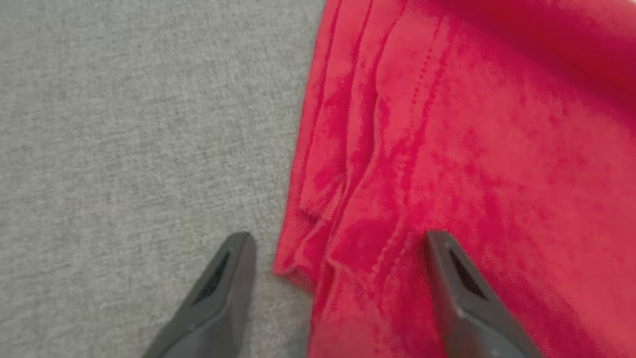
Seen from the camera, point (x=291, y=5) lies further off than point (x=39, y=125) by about 0.9 inches.
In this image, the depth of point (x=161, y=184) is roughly 4.2 inches.
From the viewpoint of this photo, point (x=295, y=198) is 4.2 inches away.
